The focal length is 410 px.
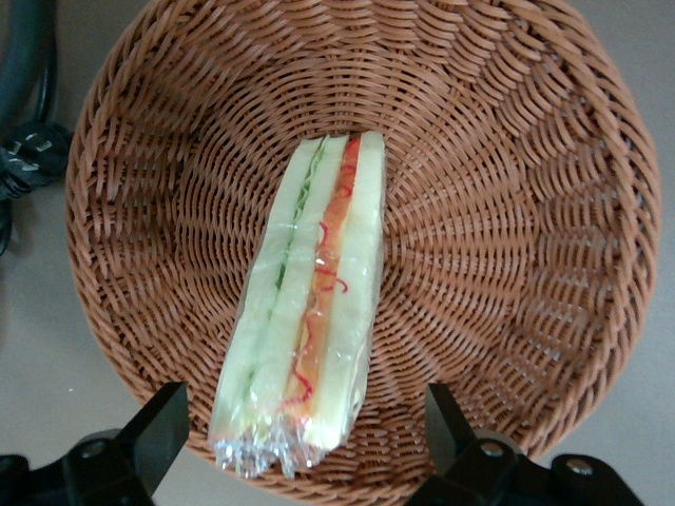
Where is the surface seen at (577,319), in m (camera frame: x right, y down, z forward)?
(0.118, 0.030, 0.202)

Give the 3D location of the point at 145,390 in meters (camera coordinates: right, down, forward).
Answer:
(-0.114, 0.077, 0.237)

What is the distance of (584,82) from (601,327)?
0.109m

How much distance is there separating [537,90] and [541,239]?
3.11 inches

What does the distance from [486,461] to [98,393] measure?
31.3 cm

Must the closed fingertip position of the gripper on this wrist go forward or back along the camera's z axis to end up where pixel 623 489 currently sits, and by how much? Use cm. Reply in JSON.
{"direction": "back", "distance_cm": 7.5}

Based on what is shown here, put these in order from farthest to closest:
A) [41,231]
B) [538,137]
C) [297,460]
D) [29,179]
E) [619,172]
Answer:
[41,231] → [29,179] → [538,137] → [619,172] → [297,460]

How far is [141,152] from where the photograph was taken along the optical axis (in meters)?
0.225

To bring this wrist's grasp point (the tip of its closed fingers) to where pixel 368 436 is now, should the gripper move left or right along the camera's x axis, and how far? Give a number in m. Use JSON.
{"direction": "right", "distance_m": 0.030}

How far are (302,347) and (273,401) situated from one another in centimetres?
2.1

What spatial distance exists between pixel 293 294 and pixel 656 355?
223 mm

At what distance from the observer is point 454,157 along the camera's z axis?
21.9 centimetres

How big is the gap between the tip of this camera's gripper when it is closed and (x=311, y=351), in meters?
0.021

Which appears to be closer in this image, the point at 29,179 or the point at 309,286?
the point at 309,286

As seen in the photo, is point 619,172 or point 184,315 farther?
point 184,315

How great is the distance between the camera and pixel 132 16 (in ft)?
0.787

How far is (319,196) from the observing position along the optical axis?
19.1 cm

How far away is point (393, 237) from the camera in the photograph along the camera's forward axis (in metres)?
0.233

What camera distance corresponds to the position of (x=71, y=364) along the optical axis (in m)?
0.310

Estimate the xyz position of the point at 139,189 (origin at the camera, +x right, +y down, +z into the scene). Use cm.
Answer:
(-11.6, -4.0, 23.6)

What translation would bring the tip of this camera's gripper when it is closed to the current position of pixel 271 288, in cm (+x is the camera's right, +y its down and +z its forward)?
(-1.6, -4.0, 0.4)

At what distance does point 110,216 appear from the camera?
0.228 metres

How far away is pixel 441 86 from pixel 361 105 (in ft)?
0.140

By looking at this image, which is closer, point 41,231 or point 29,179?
point 29,179

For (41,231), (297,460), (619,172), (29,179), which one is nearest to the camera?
(297,460)

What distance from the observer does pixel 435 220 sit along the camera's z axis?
0.742 ft

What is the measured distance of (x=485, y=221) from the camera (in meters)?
0.222
